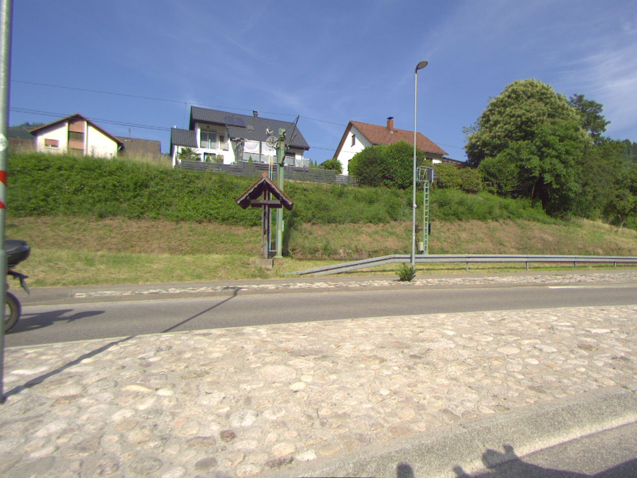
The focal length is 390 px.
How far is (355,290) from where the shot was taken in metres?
10.2

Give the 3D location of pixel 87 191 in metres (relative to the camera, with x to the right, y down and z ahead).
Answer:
(-14.61, -2.88, 25.75)

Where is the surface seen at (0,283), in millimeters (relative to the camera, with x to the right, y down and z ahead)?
(-4220, 573, 5457)

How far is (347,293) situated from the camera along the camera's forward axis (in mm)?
9719

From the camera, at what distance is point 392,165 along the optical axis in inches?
1472

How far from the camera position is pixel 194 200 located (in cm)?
2852

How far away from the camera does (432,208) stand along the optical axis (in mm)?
35821

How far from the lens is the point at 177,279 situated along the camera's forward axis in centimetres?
1122

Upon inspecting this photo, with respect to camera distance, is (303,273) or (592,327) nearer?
(592,327)

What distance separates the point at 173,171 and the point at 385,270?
2034cm

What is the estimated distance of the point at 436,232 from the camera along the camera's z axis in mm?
32633

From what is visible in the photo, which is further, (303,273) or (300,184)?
(300,184)

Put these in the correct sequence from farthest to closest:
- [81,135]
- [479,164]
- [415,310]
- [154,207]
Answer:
[81,135], [479,164], [154,207], [415,310]

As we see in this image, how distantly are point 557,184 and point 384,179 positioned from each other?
23617mm

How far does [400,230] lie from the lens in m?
31.4

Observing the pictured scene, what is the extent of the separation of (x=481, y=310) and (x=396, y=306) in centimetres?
174

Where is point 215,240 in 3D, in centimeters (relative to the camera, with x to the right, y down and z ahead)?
(-663, 11, 2569)

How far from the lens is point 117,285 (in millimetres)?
9928

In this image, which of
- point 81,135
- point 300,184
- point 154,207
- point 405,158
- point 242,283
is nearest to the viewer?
point 242,283

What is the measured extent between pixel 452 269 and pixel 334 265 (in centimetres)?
576

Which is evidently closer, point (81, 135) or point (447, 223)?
point (447, 223)

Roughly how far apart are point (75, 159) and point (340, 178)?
1984 centimetres

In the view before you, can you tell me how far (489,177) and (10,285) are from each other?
146ft
